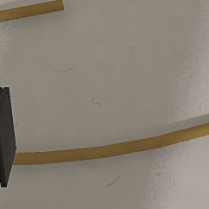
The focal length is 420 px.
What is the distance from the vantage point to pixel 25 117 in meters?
0.196

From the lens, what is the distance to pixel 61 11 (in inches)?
7.96

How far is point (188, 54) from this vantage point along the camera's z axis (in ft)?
0.683

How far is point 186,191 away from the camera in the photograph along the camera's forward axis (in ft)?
0.666

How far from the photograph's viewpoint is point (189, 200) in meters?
0.203
